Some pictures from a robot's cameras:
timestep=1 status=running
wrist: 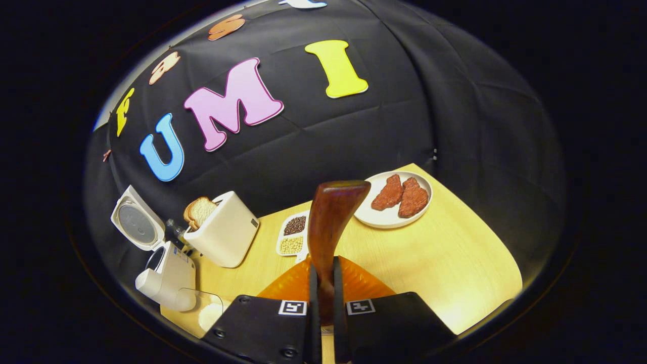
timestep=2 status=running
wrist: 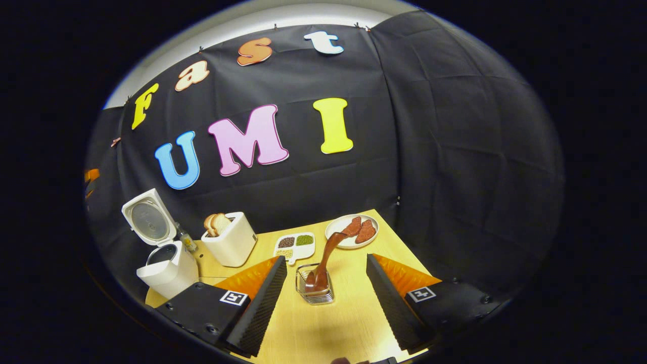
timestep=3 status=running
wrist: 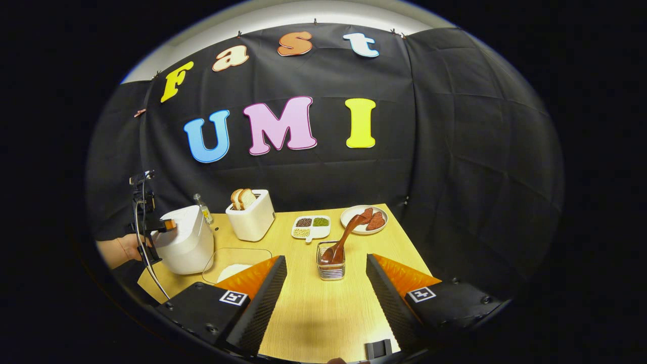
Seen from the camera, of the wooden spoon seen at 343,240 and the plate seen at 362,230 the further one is the plate.
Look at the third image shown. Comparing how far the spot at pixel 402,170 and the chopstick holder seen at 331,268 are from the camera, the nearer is the chopstick holder seen at 331,268.
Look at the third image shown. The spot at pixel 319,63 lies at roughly 60.9 cm from the camera.
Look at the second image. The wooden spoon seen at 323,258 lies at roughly 32.3 cm from the camera.
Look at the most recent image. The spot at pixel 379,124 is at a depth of 76.5 cm.
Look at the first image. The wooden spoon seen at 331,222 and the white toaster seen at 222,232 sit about 37.8 cm from each other.
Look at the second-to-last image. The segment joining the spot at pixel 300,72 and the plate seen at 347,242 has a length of 86.4 cm.
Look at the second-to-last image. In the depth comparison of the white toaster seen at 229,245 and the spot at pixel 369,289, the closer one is the spot at pixel 369,289.
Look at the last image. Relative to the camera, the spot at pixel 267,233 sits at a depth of 62.6 cm.
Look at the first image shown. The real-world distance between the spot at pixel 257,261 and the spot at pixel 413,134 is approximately 73.3 cm.
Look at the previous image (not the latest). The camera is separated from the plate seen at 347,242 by 52.7 cm.
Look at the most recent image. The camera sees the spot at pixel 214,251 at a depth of 50.6 cm.
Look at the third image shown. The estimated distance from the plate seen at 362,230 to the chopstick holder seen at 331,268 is 26.2 cm.
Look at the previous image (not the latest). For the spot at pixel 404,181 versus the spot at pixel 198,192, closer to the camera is the spot at pixel 198,192.
